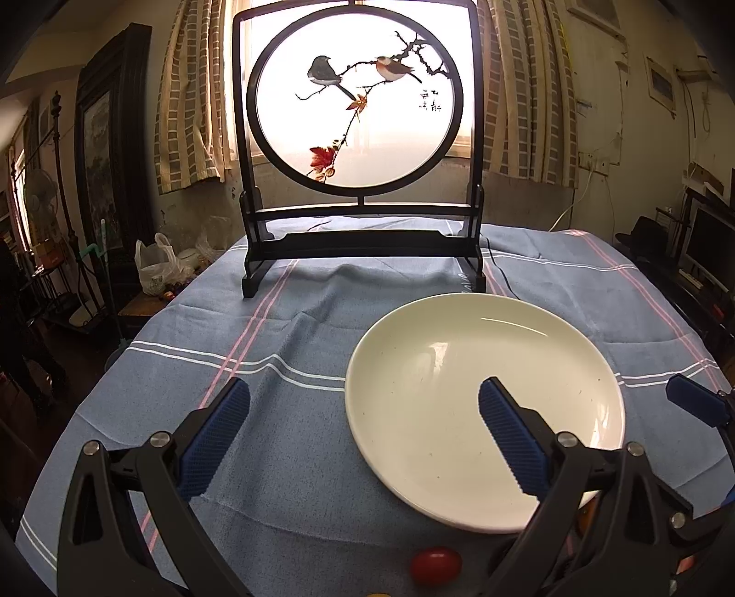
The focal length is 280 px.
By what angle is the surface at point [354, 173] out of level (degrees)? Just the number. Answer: 87
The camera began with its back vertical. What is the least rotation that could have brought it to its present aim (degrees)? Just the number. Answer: 33
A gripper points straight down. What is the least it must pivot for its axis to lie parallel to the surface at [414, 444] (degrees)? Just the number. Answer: 88
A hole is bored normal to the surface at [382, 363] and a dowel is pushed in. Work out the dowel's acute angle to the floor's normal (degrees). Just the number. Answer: 34
